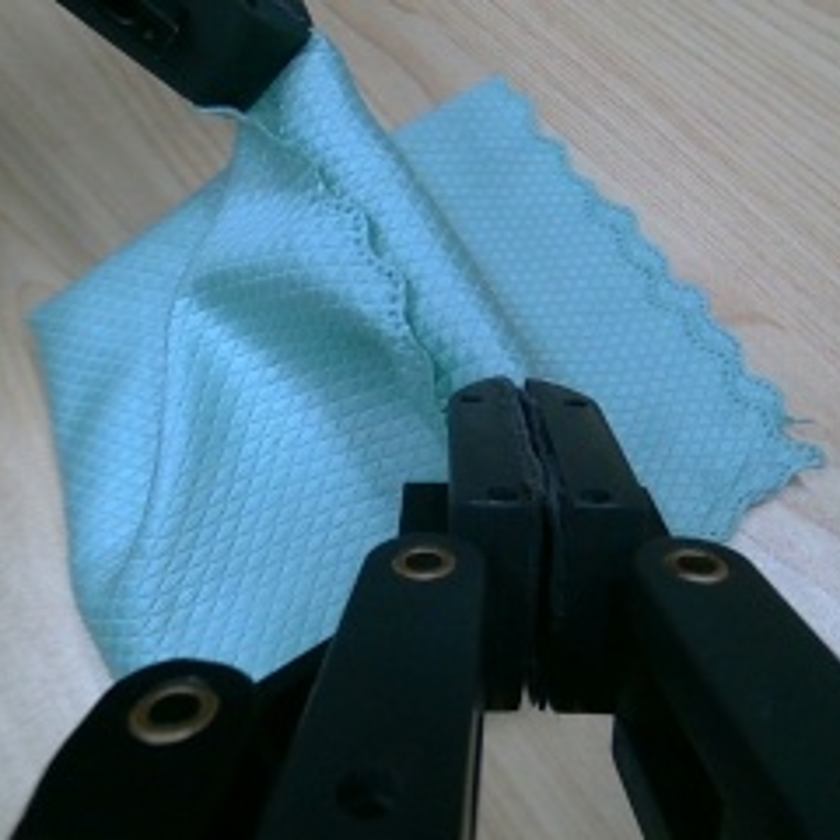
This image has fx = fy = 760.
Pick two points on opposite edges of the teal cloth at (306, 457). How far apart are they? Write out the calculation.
Actual size ≈ 14.8 cm
Edge pixels: (91, 632), (614, 210)
Apparent size = √((614 - 91)² + (632 - 210)²) = 672 px
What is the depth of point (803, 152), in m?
0.193
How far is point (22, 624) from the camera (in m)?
0.151
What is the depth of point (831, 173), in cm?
19.0
